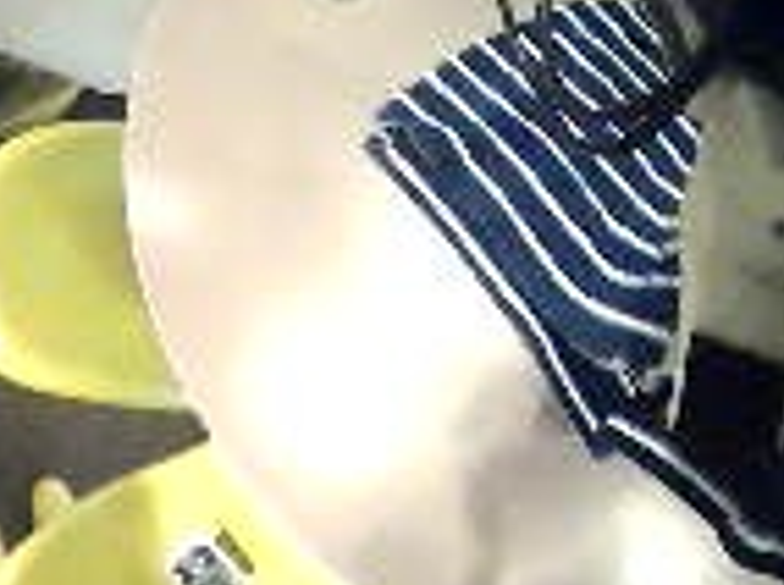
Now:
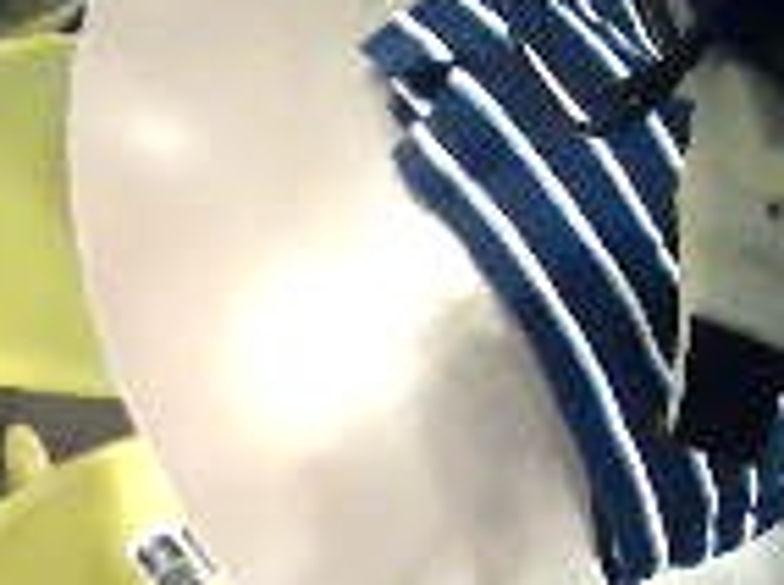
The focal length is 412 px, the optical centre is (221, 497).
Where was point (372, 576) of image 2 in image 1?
[372, 464]
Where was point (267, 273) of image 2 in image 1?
[274, 272]
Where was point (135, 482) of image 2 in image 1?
[170, 501]
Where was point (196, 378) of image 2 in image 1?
[231, 349]
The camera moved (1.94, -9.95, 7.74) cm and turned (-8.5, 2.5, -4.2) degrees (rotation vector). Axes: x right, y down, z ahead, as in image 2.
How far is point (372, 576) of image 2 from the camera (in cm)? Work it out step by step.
Same point in image 1: (372, 464)
Lens distortion: small
Without the rotation = (372, 464) rotated by (8.5, -2.5, 4.2) degrees = (359, 413)
Parallax in y = 413 - 576 = -163 px
Pixels from centre = 413 - 497 = -84 px
Depth = (focal length * move down - pixels from centre * move ahead) / parallax = (412 * (-9.95) - (-84) * 7.74) / (-163) = (-4099.4 - (-650.16)) / (-163) = -3449.24 / (-163) = 21.2 cm
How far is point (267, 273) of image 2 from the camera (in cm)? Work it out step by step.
Same point in image 1: (274, 272)
Lens distortion: too large to triangulate
Depth: about 18.3 cm
